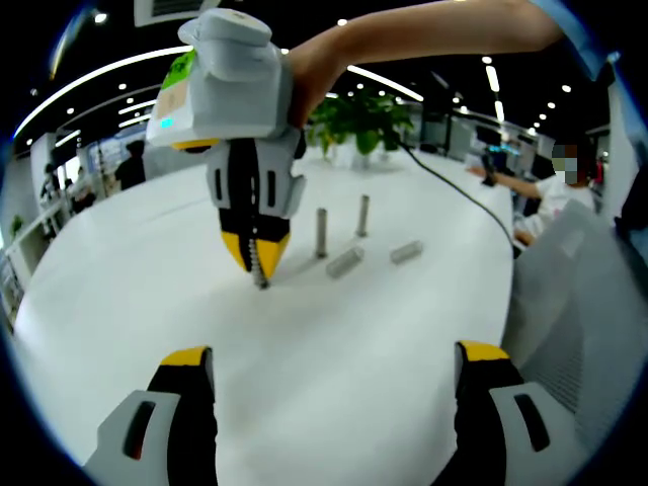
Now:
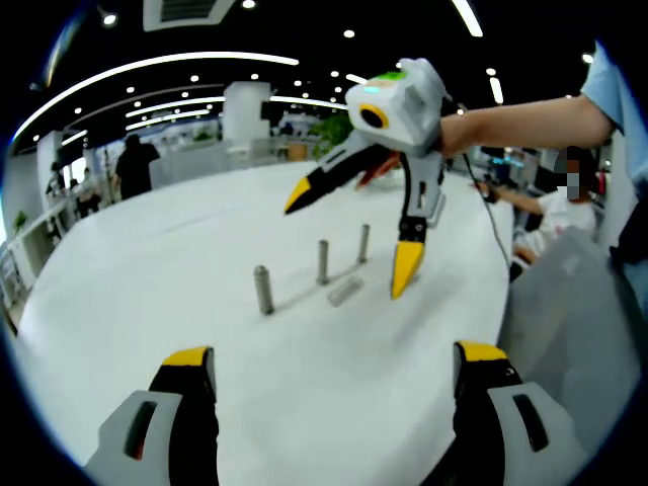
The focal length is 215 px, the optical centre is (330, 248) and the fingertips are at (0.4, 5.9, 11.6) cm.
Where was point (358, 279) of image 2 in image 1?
[359, 252]
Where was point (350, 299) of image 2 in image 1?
[350, 272]
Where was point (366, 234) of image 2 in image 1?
[365, 207]
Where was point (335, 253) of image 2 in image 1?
[334, 225]
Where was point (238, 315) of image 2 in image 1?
[234, 293]
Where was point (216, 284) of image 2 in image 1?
[210, 263]
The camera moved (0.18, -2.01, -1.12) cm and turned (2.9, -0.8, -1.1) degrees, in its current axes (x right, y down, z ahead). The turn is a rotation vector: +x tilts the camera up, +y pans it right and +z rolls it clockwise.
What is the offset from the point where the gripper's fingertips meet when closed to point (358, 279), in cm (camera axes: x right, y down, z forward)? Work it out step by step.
Same point in image 1: (359, 252)
Lens distortion: small
Without the rotation = (359, 252) rotated by (-2.9, 0.8, 1.1) degrees = (362, 264)
Shift in y = 264 − 279 = -15 px
Pixels from centre = 264 − 248 = 16 px
Depth = (focal length × move down − pixels from centre × move ahead) ÷ shift = (215 × (-2.01) − 16 × (-1.12)) ÷ (-15) = (-432.15 − (-17.92)) ÷ (-15) = -414.23 ÷ (-15) = 27.6 cm
Right of the camera ≈ 3.7 cm
Down from the camera ≈ 4.1 cm
Offset = (right, down, depth) − fingertips = (3.7, 4.1, 27.6) − (0.4, 5.9, 11.6) = (3.3, -1.8, 16.0) cm
Would closing now pinch that exact spot? no
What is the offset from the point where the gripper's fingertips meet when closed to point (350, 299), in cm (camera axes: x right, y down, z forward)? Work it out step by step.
Same point in image 1: (350, 272)
Lens distortion: too large to triangulate
Depth by eye ≈ 24.8 cm
Right of the camera ≈ 2.4 cm
Down from the camera ≈ 6.1 cm
Offset = (right, down, depth) − fingertips = (2.4, 6.1, 24.8) − (0.4, 5.9, 11.6) = (2.0, 0.2, 13.2) cm
Would closing now pinch that exact spot? no
